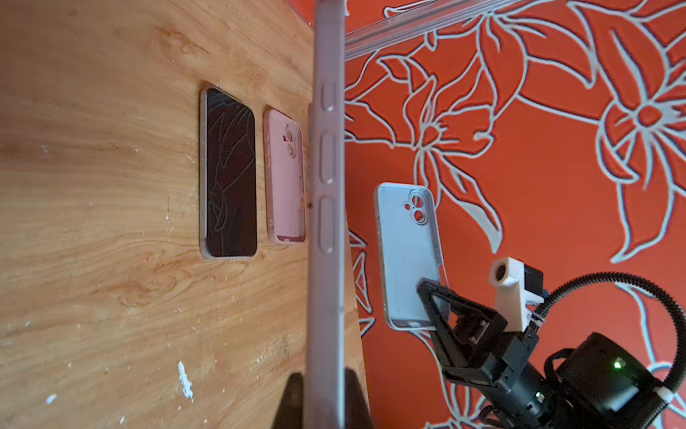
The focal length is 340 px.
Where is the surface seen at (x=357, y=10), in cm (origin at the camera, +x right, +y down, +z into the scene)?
(2.3, -33.8, 59.1)

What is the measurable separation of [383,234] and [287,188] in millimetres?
128

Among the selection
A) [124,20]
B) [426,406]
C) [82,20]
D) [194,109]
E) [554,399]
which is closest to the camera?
[82,20]

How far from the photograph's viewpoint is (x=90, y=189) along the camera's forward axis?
0.199 m

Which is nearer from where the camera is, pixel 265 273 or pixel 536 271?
pixel 265 273

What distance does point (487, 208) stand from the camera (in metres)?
0.602

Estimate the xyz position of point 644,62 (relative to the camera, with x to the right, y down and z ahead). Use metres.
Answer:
(0.436, -0.208, 0.524)

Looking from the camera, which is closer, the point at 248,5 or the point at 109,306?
the point at 109,306

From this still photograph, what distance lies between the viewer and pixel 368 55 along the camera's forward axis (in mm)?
676

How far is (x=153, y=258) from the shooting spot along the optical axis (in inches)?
9.31

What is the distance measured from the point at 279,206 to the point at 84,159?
21.4 cm

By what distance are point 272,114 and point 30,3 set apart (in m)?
0.242

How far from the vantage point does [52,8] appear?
7.36 inches

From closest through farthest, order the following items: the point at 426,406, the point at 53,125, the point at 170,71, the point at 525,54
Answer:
the point at 53,125
the point at 170,71
the point at 525,54
the point at 426,406

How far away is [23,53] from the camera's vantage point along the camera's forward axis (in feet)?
0.561

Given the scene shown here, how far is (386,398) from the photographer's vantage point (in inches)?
26.36

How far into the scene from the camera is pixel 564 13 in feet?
1.834

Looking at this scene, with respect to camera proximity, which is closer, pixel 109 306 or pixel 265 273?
pixel 109 306

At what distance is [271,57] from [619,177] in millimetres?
528

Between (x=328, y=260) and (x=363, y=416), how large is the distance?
34mm

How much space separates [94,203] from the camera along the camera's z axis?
0.201m

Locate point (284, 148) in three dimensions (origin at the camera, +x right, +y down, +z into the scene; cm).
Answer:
(-7.5, -7.8, 41.5)

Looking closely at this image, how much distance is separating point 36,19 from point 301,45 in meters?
0.380
